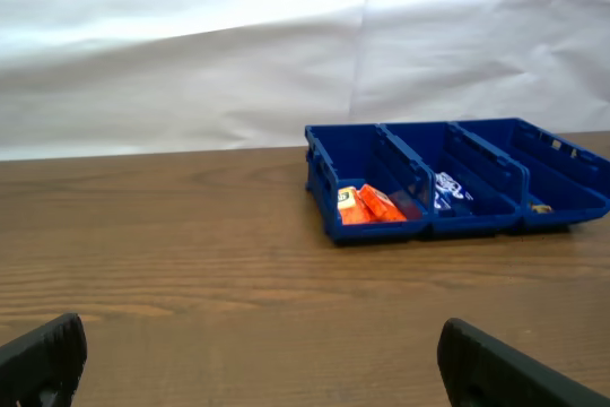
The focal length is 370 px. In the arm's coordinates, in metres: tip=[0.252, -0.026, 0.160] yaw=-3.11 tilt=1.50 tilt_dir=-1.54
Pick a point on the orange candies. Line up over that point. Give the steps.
Orange candies: at (369, 204)
Spot straight below the gripper: below the picture
Gap right in the picture ~ 0.107 m
Gap up in the picture ~ 0.282 m
Picture right, in the arm's axes = (cos(yaw), sin(yaw)) = (cos(-3.11), sin(-3.11)) = (-1.000, -0.032)
Picture up, in the arm's axes = (-sin(yaw), cos(yaw)) = (0.032, -1.000)
Move = gap right * picture right + gap up * picture up = 0.107 * (-1.000, -0.032) + 0.282 * (0.032, -1.000) = (-0.098, -0.285) m
Goal = tip + move = (0.252, -0.026) + (-0.098, -0.285) = (0.154, -0.311) m
Length of the move = sqrt((-0.098)**2 + (-0.285)**2) = 0.301 m
Lined up before moving (within 0.02 m)? 0.301 >= 0.02, so no
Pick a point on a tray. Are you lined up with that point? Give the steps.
Tray: at (465, 153)
Spot straight below the gripper: below the picture
Gap right in the picture ~ 0.235 m
Gap up in the picture ~ 0.363 m
Picture right, in the arm's axes = (cos(yaw), sin(yaw)) = (cos(-3.11), sin(-3.11)) = (-1.000, -0.032)
Picture up, in the arm's axes = (-sin(yaw), cos(yaw)) = (0.032, -1.000)
Move = gap right * picture right + gap up * picture up = 0.235 * (-1.000, -0.032) + 0.363 * (0.032, -1.000) = (-0.223, -0.371) m
Goal = tip + move = (0.252, -0.026) + (-0.223, -0.371) = (0.029, -0.397) m
Length of the move = sqrt((-0.223)**2 + (-0.371)**2) = 0.433 m
Lined up (within 0.02 m)? 0.433 >= 0.02, so no
